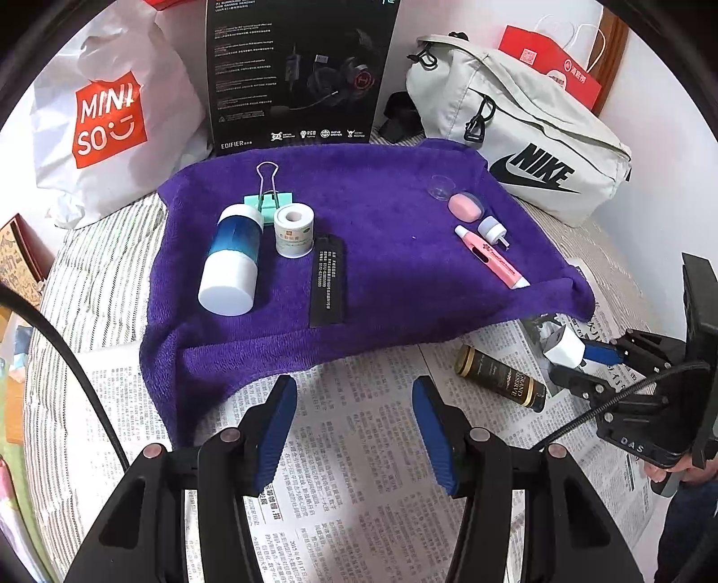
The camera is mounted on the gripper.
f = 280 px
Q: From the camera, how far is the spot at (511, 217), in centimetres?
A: Around 24.9 cm.
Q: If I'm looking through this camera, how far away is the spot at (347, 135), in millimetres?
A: 315 mm from the camera.
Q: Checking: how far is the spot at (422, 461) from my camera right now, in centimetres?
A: Around 14.2 cm.
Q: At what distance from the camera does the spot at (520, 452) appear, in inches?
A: The depth is 2.7 in.
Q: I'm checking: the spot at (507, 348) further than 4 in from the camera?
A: yes
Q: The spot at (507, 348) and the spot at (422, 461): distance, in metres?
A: Straight line: 0.111 m.
